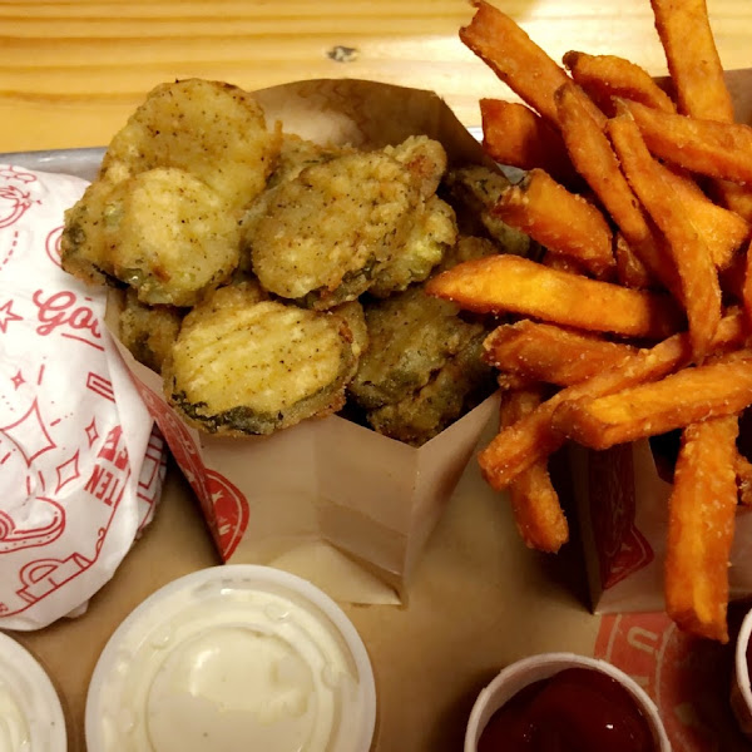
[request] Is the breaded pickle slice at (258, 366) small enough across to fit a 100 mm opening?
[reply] yes
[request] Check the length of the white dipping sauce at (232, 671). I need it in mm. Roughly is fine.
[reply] 74
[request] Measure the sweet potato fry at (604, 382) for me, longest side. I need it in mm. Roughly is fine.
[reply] 69
